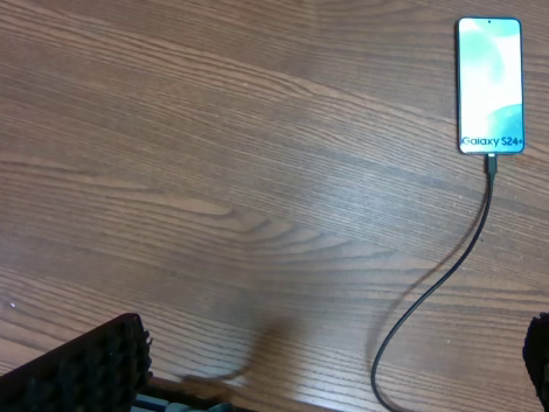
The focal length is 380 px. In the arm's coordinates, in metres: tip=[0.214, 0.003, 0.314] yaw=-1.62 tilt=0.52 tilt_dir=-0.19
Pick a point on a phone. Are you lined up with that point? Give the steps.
Phone: pixel (488, 36)
Where the gripper would land: (306, 250)
Gap right in the image ≈ 0.203 m
Gap up in the image ≈ 0.243 m
Image right, in the arm's axes = (cos(yaw), sin(yaw)) = (cos(-1.62), sin(-1.62)) = (-0.049, -0.999)
Image up, in the arm's axes = (-sin(yaw), cos(yaw)) = (0.999, -0.049)
Move = gap right × image right + gap up × image up = 0.203 × (-0.049, -0.999) + 0.243 × (0.999, -0.049) = (0.233, -0.215) m
New position = tip + move = (0.214, 0.003) + (0.233, -0.215) = (0.447, -0.212) m
Distance to move = √(0.233² + (-0.215)²) = 0.317 m
Lined up (within 0.02 m)? 0.317 ≥ 0.02, so no
